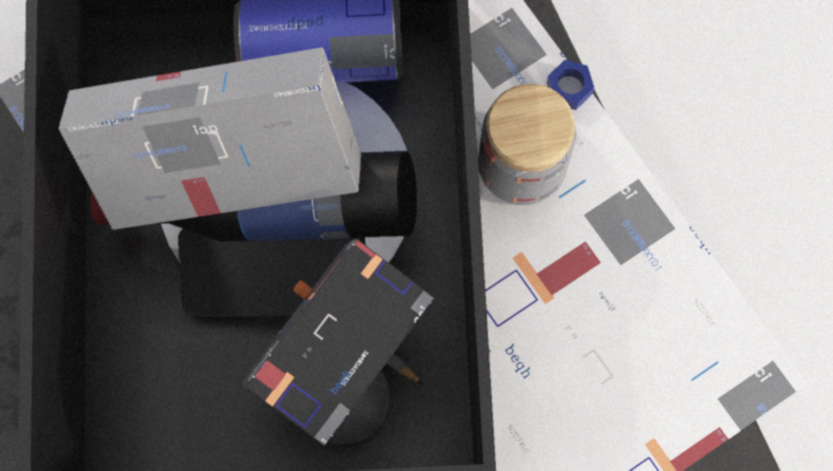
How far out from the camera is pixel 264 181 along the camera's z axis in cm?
106.6

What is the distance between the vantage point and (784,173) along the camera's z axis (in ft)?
6.363

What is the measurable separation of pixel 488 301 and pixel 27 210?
35.3 cm

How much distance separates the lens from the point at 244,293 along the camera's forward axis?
1.170 meters

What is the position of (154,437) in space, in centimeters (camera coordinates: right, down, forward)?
(-19.3, 14.9, 117.4)

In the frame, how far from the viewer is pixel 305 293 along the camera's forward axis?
1084 millimetres

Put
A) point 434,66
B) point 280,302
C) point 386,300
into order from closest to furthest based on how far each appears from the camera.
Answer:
1. point 386,300
2. point 280,302
3. point 434,66

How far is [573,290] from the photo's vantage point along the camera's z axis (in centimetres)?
120.5

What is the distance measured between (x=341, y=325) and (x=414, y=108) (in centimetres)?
25.8

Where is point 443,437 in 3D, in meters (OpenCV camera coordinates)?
(0.020, 0.148, 1.174)

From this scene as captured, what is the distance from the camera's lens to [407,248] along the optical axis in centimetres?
121.0

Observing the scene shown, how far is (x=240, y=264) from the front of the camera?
3.827 feet

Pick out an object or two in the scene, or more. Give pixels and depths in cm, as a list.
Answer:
- box [338,340]: 103.9 cm
- nut [579,75]: 123.8 cm

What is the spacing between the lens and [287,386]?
103.3cm

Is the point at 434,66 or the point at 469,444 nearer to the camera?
the point at 469,444

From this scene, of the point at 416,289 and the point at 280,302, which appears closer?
the point at 416,289

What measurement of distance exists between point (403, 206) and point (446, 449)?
194 mm

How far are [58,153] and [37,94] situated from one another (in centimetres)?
6.7
